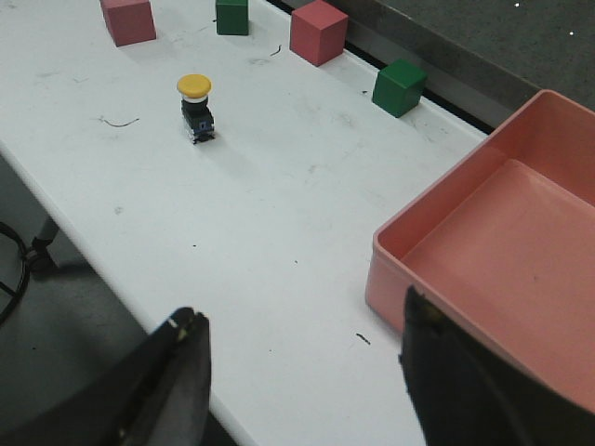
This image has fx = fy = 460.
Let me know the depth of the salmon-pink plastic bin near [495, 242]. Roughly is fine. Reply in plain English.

Its depth is about 50 cm.

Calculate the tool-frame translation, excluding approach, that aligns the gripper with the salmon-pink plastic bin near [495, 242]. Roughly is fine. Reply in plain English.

Go 21 cm right and 14 cm down.

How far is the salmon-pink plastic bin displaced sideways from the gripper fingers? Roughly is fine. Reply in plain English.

Best guess: 21 cm right.

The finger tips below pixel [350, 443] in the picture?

No.

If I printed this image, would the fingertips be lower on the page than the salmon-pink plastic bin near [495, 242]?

Yes.

